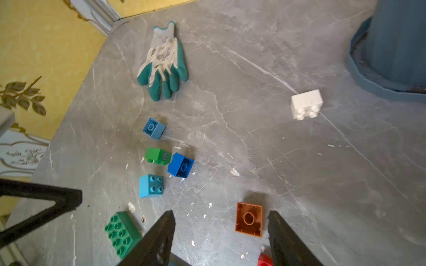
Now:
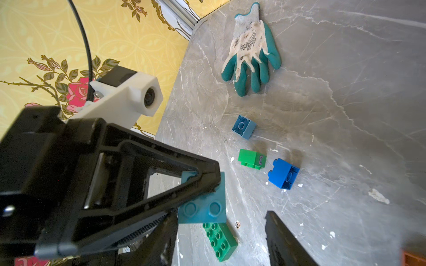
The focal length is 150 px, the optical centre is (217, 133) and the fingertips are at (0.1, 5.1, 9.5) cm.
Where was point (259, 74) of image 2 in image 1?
[169, 83]
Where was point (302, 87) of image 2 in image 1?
[200, 98]
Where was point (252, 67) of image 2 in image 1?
[164, 76]
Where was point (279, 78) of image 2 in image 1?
[186, 89]
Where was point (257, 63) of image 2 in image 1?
[168, 74]
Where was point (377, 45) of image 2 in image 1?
[241, 75]
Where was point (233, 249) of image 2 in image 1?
[136, 242]
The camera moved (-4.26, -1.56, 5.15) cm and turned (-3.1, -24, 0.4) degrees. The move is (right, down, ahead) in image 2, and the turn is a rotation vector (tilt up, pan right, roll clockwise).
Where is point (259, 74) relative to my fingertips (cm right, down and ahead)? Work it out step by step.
Same point in image 1: (169, 83)
Lens distortion: small
Without the rotation = (169, 83) rotated by (3.1, 24, -0.4) degrees = (233, 76)
Disparity in x = 233 - 259 = -26 px
Pixels from centre = 233 - 217 = 16 px
Depth = (focal length * move right - pixels from centre * move ahead) / disparity = (150 * (-4.26) - 16 * 5.15) / (-26) = (-639 - 82.4) / (-26) = -721.4 / (-26) = 27.7 cm
Right of the camera ≈ 7.7 cm
Down from the camera ≈ -10.2 cm
Offset = (right, down, depth) - fingertips = (7.7, -10.2, 27.7) - (0.1, 5.1, 9.5) = (7.6, -15.3, 18.2) cm
Between the fingers? no
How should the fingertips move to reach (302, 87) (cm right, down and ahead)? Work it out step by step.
Same point in image 1: (200, 98)
Lens distortion: small
Without the rotation = (200, 98) rotated by (3.1, 24, -0.4) degrees = (264, 87)
Disparity in x = 264 - 302 = -38 px
Pixels from centre = 264 - 217 = 47 px
Depth = (focal length * move right - pixels from centre * move ahead) / disparity = (150 * (-4.26) - 47 * 5.15) / (-38) = (-639 - 242.05) / (-38) = -881.05 / (-38) = 23.2 cm
Right of the camera ≈ 13.1 cm
Down from the camera ≈ -6.7 cm
Offset = (right, down, depth) - fingertips = (13.1, -6.7, 23.2) - (0.1, 5.1, 9.5) = (13.0, -11.8, 13.7) cm
Between the fingers? no
